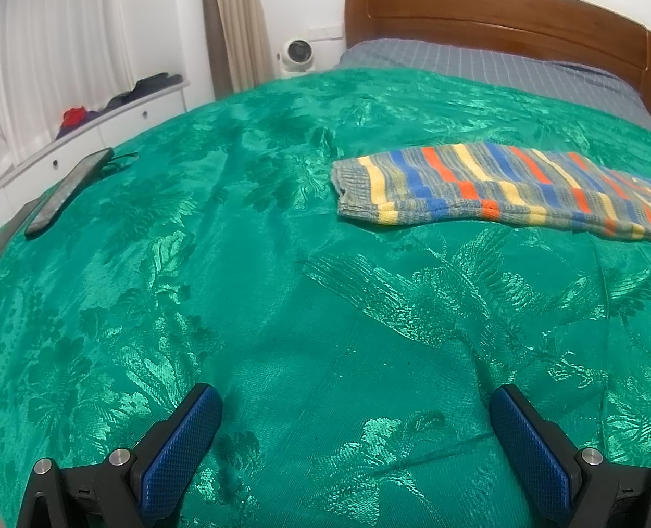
* **farthest of the spot at (273, 397) and the spot at (240, 57):** the spot at (240, 57)
* **striped sweater pixel:** (489, 191)
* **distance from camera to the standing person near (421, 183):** not in the image
* **the green bedspread near (265, 315) range from camera:** 12.0 centimeters
